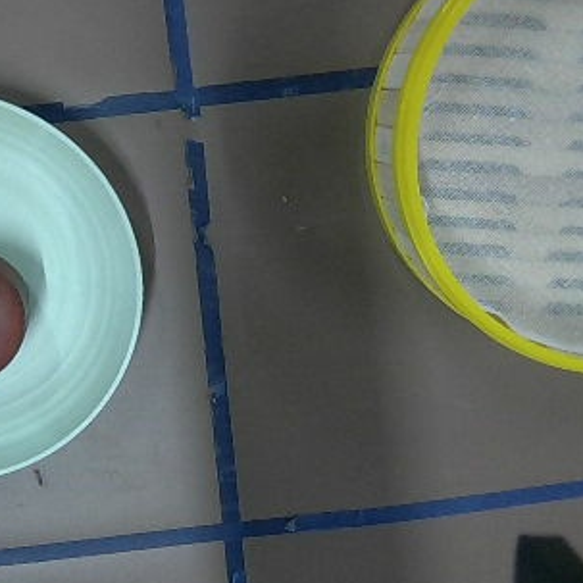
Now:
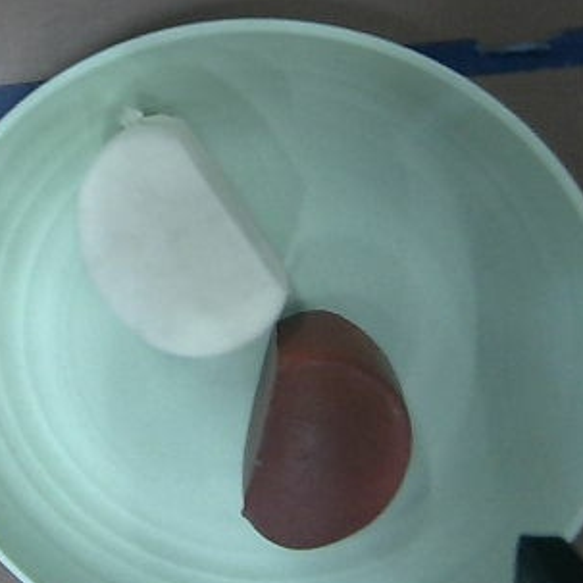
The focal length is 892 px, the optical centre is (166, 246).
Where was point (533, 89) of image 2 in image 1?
[94, 129]
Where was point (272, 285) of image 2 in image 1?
out of view
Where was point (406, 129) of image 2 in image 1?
[23, 149]
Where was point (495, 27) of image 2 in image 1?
[70, 96]
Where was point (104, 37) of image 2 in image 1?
out of view
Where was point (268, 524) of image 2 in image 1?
out of view
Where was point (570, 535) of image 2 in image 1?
[127, 372]
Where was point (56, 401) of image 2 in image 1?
out of view
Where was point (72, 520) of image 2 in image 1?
out of view
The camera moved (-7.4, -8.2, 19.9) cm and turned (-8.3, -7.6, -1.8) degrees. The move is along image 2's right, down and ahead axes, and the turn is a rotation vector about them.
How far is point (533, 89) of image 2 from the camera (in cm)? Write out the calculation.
Match in image 1: (94, 129)
Lens distortion: small
With the camera's turn undone = (94, 129) rotated by (8.3, 7.6, 1.8) degrees = (218, -6)
Shift in x = 218 − 533 = -315 px
Pixels from centre = 218 − 166 = 52 px
Depth = (focal length × move right − pixels from centre × move ahead) / shift = (892 × (-7.4) − 52 × 19.9) / (-315) = (-6600.8 − 1034.8) / (-315) = -7635.6 / (-315) = 24.2 cm
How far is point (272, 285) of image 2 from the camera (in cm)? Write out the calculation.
Match in image 1: out of view, so can't triangulate
Depth by eye ≈ 23.6 cm
